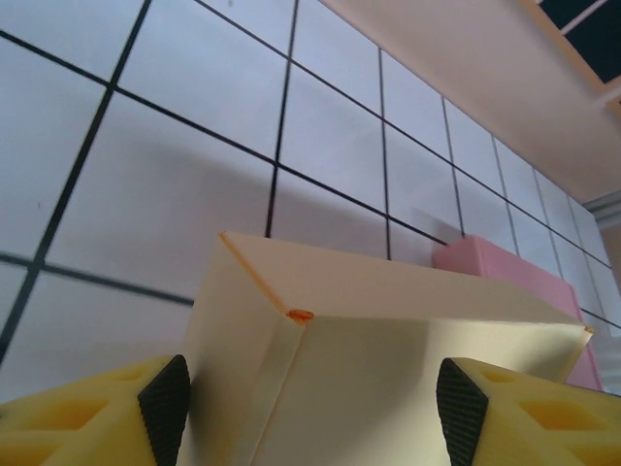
Estimate how far from the lens the pink box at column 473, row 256 is. Reply in plain English. Looks like 27.8 centimetres.
Looking at this frame, should the TCP go left to align with the pink box? no
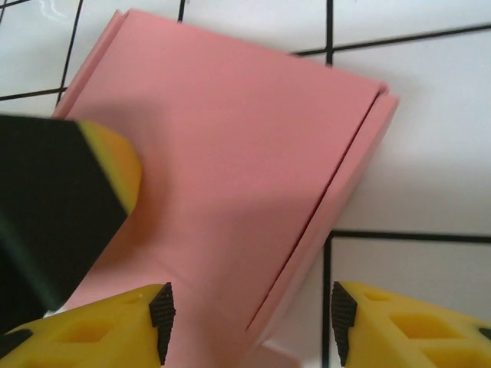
Estimate how far from the lens the pink paper box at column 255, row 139 is. Reply in plain English. Looks like 12.7 centimetres.
